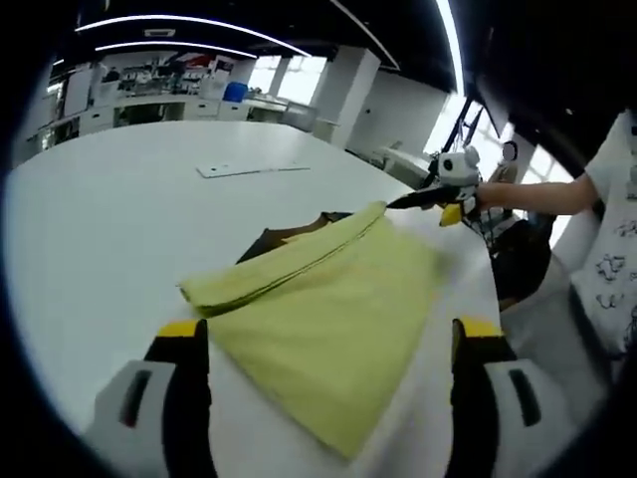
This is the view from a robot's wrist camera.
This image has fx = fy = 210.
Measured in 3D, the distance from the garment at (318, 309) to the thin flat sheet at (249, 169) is 33.8 cm.
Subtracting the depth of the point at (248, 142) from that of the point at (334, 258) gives -31.3 cm.
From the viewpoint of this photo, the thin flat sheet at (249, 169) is 40.7 cm away.
